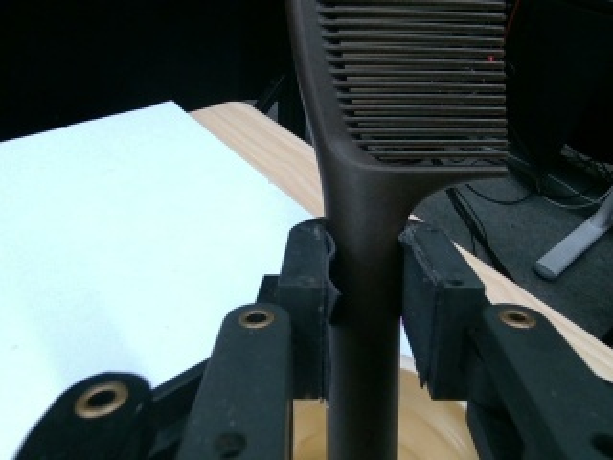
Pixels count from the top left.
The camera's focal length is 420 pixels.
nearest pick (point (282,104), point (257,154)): Point (257,154).
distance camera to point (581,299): 116.8 cm.
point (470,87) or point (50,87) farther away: Point (50,87).
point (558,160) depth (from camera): 169.7 cm.
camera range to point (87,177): 39.0 cm.
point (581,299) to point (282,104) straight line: 113.5 cm.
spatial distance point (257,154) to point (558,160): 167.6 cm.
